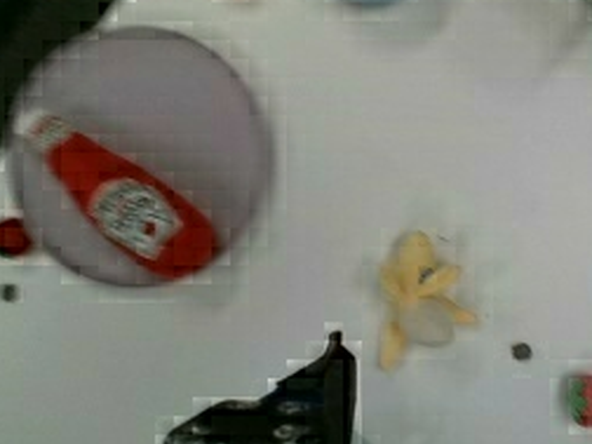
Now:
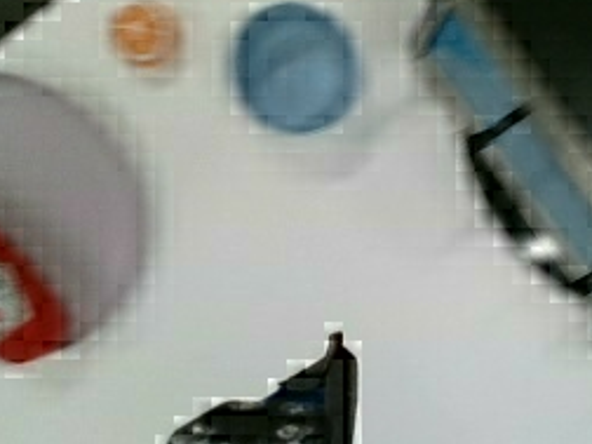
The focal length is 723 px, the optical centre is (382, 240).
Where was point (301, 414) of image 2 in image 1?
on the gripper
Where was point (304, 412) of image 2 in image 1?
on the gripper
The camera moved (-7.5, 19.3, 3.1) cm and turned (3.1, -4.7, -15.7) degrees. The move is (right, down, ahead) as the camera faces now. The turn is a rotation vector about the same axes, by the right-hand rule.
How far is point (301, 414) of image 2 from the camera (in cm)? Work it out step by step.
Same point in image 1: it moves with the camera, so can't triangulate
Depth by eye ≈ 12.1 cm
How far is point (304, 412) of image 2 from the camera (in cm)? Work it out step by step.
Same point in image 1: it moves with the camera, so can't triangulate
Depth by eye ≈ 12.3 cm
